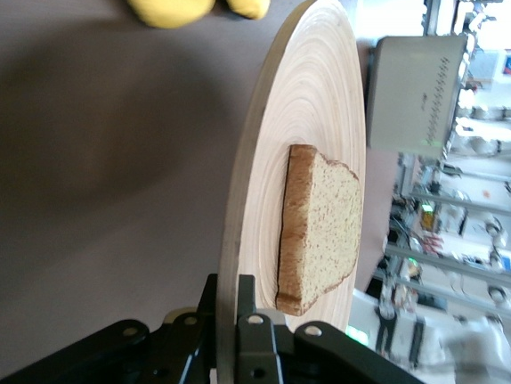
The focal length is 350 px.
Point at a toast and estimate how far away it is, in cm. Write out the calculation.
Location: (330, 217)
Edges: (305, 314), (330, 160)
Apparent span = √((330 − 305)² + (314 − 160)²) = 156 px
Real span ≈ 11.0 cm
Depth = focal length × real span ÷ apparent span = 350 × 11.0 ÷ 156 = 24.7 cm
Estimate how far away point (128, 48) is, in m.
0.221
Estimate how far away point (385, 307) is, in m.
0.877
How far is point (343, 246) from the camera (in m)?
0.296
